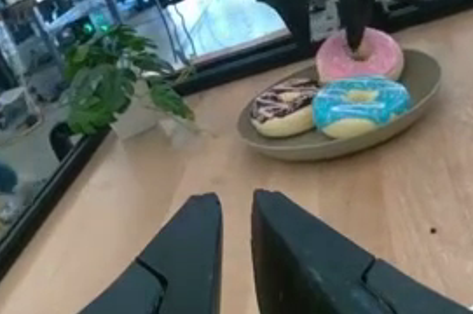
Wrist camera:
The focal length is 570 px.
Along the image's horizontal, which way should someone push the pink-iced donut seen at [384, 60] to move it toward the whitish donut seen at [283, 103], left or right? Left
If you edit the photo so the whitish donut seen at [283, 103] and the pink-iced donut seen at [384, 60] trade places, would the whitish donut seen at [283, 103] then be on the left or right of the pink-iced donut seen at [384, 60]? Right
